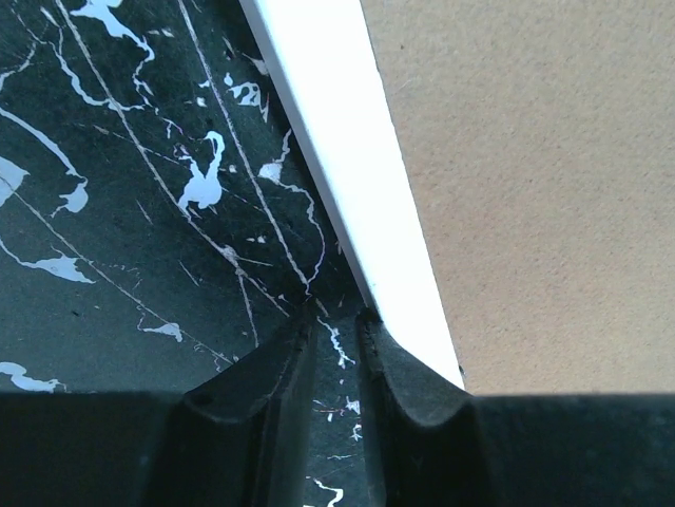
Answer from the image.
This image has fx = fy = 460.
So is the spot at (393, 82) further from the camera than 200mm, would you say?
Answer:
no
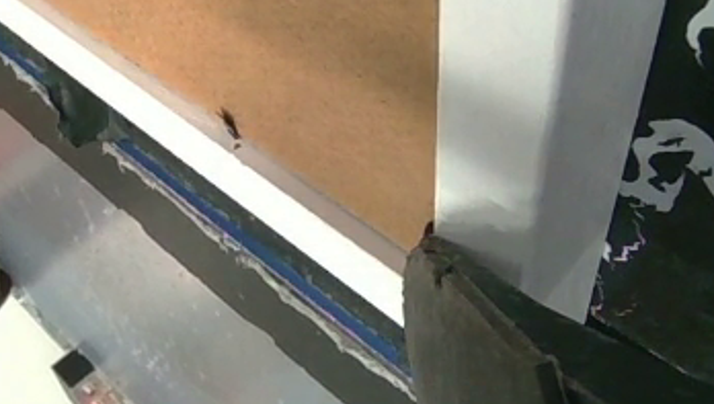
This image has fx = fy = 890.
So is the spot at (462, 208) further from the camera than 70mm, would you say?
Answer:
yes
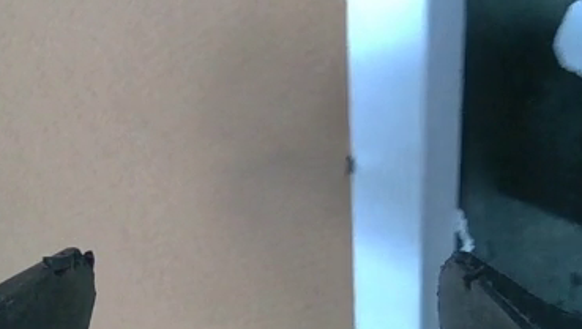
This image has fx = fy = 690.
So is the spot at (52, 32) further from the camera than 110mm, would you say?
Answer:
yes
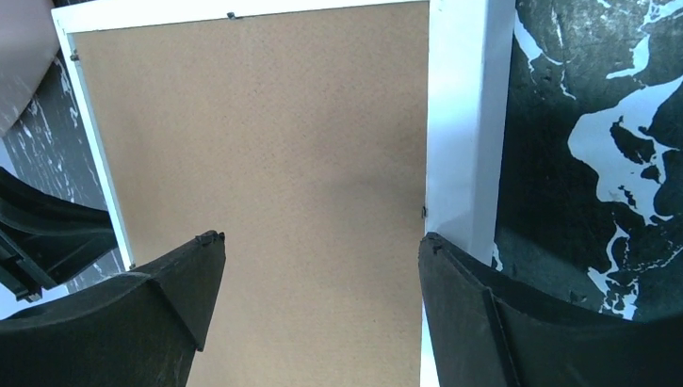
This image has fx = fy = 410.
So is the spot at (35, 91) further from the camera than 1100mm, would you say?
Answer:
no
